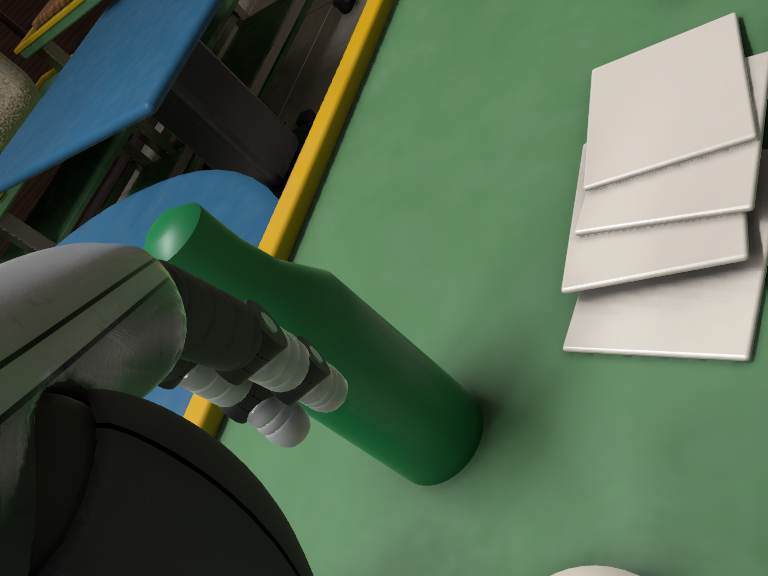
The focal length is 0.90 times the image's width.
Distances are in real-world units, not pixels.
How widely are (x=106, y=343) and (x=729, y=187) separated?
0.305 m

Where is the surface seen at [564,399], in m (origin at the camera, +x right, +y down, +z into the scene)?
(0.086, 0.053, 0.331)

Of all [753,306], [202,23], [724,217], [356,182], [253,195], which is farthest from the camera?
[202,23]

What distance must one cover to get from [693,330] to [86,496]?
285 millimetres

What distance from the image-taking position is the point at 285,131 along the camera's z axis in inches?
86.27

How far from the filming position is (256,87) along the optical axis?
2.658m

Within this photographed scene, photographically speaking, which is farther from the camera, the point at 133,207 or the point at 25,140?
the point at 25,140

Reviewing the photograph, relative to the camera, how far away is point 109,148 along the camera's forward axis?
2.530 metres

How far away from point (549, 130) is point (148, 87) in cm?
119.2

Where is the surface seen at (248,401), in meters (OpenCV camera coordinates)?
(-0.039, 0.033, 0.202)

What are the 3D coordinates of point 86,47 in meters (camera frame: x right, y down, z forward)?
(-0.938, -0.758, 2.196)

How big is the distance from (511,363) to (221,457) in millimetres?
288

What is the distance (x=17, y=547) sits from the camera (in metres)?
0.068

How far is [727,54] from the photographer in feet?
1.239

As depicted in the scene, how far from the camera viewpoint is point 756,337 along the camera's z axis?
0.955 ft

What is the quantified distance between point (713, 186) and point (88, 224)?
1.024 metres

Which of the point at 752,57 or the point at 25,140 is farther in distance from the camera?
the point at 25,140

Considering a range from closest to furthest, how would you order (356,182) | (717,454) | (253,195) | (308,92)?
(717,454) → (356,182) → (253,195) → (308,92)

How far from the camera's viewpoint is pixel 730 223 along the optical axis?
1.029 feet

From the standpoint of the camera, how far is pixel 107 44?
1.999 metres

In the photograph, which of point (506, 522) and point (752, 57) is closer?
point (506, 522)

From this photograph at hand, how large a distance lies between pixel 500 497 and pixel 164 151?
2.910 meters

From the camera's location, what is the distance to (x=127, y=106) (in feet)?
4.775
